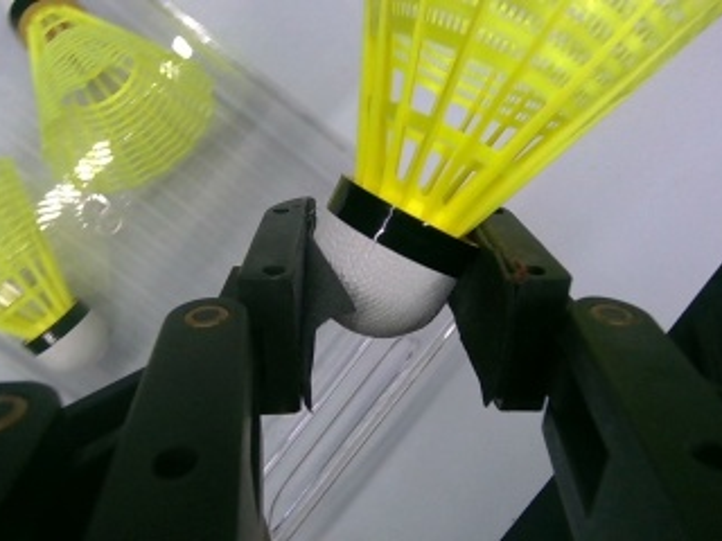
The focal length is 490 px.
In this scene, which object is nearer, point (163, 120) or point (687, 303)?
point (163, 120)

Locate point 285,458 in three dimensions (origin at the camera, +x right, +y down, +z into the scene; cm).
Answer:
(-3.5, 8.8, 22.7)

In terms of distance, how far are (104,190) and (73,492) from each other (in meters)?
0.157

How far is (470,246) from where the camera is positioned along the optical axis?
9.4cm

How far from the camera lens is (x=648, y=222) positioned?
0.776ft

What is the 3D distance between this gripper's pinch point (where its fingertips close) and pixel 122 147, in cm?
13.3

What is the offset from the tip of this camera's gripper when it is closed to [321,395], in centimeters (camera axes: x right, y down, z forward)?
(-2.3, 6.2, 11.9)

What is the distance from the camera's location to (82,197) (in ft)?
0.687

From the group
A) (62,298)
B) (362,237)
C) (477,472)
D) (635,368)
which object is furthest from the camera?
(477,472)

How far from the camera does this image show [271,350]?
0.082m

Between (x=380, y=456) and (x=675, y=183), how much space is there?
194mm

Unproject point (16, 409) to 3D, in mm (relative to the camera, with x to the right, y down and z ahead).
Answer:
(-41, 16, 57)

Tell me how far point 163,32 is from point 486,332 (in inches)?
7.70

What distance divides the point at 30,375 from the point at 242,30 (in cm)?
17.7

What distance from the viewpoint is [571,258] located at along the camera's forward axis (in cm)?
23.4

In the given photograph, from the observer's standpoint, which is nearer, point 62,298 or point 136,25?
point 62,298

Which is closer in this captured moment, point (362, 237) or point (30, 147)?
point (362, 237)

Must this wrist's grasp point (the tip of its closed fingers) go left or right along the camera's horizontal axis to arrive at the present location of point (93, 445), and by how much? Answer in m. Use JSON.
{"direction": "left", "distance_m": 0.040}

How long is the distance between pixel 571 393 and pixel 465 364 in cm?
15.8

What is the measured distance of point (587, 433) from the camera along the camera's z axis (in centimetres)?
7.4

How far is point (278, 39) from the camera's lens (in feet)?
0.698

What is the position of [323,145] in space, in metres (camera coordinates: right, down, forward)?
(-0.017, -0.056, 0.218)

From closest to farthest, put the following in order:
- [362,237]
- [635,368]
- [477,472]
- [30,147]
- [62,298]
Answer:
[635,368] < [362,237] < [62,298] < [30,147] < [477,472]

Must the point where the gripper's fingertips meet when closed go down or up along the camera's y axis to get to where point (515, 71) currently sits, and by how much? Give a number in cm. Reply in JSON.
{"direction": "up", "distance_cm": 2.6}

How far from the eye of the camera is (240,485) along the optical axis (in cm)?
5.0

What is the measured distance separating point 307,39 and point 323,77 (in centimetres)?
1.8

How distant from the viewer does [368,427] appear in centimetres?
23.0
